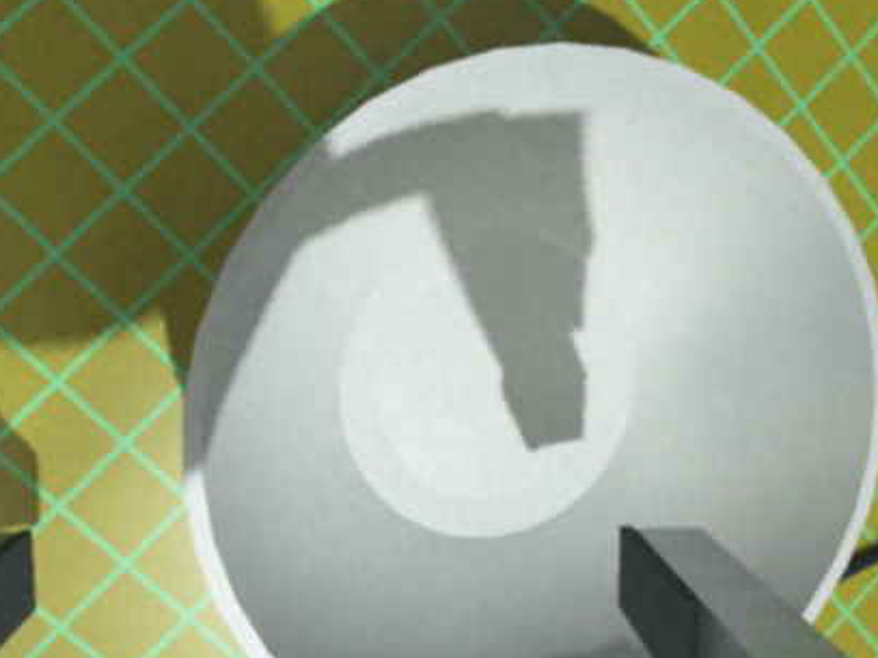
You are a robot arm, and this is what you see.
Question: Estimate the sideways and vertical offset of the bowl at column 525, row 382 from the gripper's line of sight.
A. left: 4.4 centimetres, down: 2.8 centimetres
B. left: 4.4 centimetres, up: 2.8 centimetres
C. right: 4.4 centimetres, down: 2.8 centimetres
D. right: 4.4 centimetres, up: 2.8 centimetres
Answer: D

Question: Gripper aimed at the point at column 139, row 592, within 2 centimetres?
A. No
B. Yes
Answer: A

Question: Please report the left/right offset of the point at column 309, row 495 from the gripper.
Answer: left: 0.4 centimetres

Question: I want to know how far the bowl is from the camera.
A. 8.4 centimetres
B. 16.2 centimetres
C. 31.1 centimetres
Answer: B

